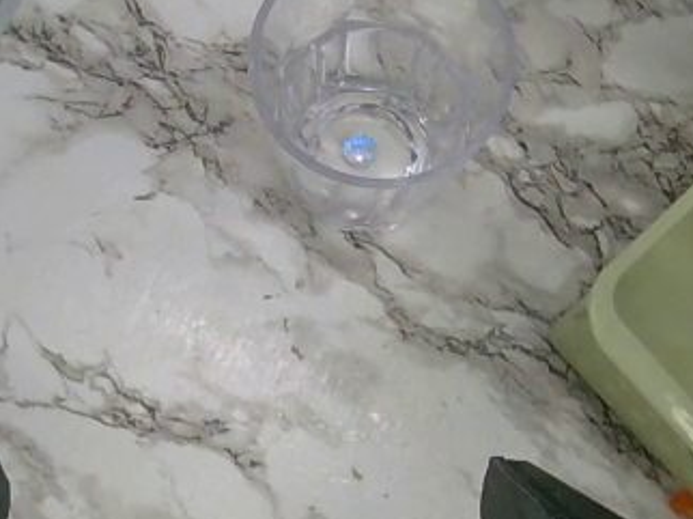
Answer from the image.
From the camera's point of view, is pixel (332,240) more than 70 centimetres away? no
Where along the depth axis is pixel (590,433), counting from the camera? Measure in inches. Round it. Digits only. 13
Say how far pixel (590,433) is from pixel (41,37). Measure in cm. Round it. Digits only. 29
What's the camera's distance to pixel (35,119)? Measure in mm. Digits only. 361
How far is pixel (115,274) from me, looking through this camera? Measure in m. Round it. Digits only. 0.35
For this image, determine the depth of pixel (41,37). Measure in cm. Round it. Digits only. 37
